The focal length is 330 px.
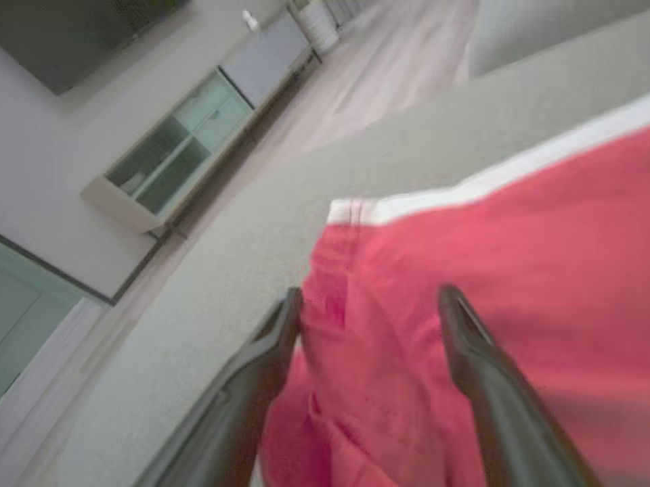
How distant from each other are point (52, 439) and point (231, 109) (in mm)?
1942

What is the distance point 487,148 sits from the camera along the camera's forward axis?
0.202m

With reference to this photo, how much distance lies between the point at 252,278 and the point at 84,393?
5.168 feet

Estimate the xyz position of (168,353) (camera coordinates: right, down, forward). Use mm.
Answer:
(-144, 103, 320)

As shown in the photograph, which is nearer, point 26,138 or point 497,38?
point 497,38

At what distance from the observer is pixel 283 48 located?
264.7 cm

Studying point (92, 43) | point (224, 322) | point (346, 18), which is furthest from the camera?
point (346, 18)

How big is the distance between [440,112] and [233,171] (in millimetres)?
2208

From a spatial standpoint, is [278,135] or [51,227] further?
[278,135]

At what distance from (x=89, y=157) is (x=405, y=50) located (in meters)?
1.824

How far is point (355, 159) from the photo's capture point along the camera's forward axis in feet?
1.084

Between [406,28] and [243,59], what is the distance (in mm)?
1078

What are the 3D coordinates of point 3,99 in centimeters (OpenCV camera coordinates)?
(-156.3, -70.0, 179.5)

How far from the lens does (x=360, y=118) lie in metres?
1.535

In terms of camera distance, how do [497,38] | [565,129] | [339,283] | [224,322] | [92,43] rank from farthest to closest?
1. [92,43]
2. [497,38]
3. [224,322]
4. [565,129]
5. [339,283]

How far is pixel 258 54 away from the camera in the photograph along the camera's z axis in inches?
97.48

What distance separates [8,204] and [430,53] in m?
2.132

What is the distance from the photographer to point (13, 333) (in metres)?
2.380

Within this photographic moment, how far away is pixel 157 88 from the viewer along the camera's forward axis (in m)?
2.333

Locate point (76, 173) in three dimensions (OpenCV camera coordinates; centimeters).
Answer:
(-133.3, -37.3, 197.4)

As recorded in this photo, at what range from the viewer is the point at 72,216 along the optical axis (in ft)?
6.334

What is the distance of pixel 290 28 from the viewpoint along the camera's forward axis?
2.725 metres
